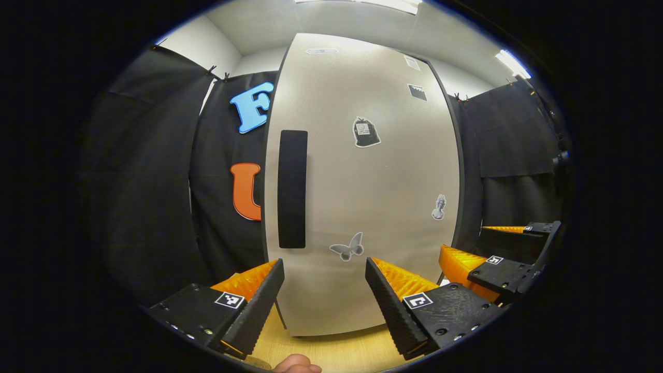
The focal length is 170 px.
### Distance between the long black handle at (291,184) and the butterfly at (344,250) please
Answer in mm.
140 mm

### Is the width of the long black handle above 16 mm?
yep

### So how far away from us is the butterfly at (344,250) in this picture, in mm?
242 mm

